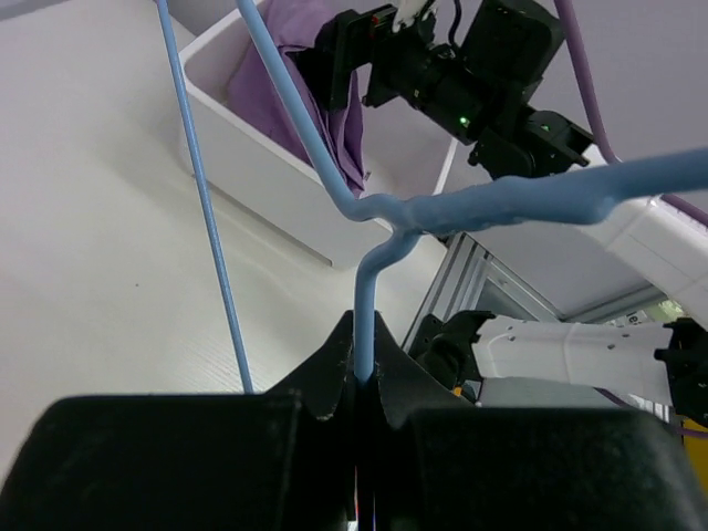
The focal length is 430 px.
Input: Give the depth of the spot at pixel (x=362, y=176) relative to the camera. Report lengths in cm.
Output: Close to 55.7 centimeters.
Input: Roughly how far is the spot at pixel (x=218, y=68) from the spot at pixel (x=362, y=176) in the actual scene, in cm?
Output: That's roughly 23.9 centimeters.
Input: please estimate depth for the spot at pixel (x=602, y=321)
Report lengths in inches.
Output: The camera is 31.6 inches from the spot at pixel (x=602, y=321).
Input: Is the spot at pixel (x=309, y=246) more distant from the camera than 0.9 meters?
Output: no
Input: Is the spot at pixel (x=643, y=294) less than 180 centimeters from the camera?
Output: yes
